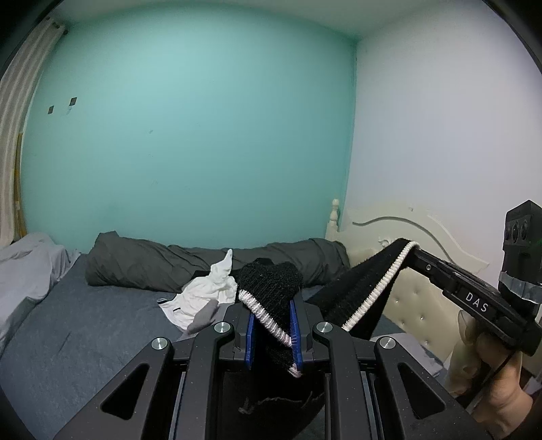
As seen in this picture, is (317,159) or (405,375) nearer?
(405,375)

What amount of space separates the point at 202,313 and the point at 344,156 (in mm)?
1472

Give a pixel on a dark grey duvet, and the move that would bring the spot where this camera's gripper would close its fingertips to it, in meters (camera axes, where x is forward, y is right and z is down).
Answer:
[142, 267], offset (0.858, -0.716, 0.178)

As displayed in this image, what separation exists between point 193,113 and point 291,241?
114.4 centimetres

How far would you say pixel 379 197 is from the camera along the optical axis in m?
1.234

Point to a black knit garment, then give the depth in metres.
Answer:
(271, 288), 0.093 metres

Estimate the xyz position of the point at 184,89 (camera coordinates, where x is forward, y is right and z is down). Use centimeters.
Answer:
(103.9, -56.7, -91.6)

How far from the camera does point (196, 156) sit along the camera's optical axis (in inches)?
47.28

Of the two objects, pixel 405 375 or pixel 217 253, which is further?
pixel 217 253

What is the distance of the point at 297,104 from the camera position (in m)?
1.302

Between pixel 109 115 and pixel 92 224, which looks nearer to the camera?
pixel 109 115

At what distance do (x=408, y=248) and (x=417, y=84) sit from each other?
4.640ft

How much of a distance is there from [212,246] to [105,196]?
849 mm

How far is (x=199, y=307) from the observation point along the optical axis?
879 millimetres

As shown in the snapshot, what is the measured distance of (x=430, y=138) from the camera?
827mm

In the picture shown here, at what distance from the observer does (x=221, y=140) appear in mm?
1221

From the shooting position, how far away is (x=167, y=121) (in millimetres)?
1071

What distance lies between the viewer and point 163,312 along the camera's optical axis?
872mm

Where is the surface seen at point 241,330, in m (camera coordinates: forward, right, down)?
(0.074, -0.012, 0.039)
